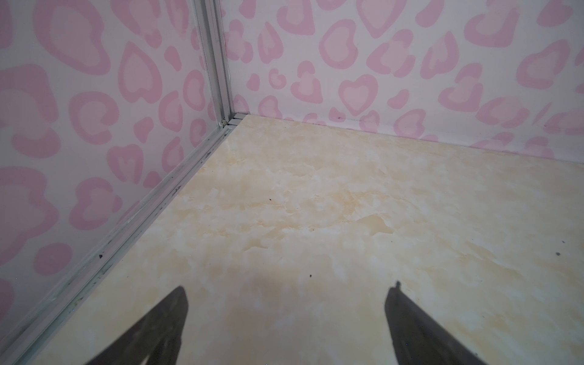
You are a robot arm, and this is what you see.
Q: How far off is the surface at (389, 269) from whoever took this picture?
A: I'd estimate 21.2 cm.
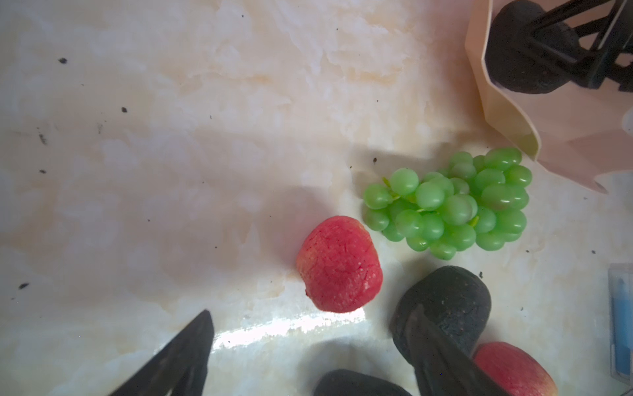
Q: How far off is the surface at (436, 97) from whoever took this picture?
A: I'd estimate 22.0 cm.
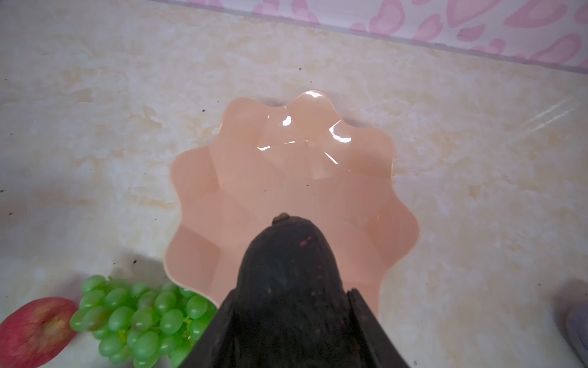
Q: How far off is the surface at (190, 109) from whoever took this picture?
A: I'd estimate 31.9 cm.
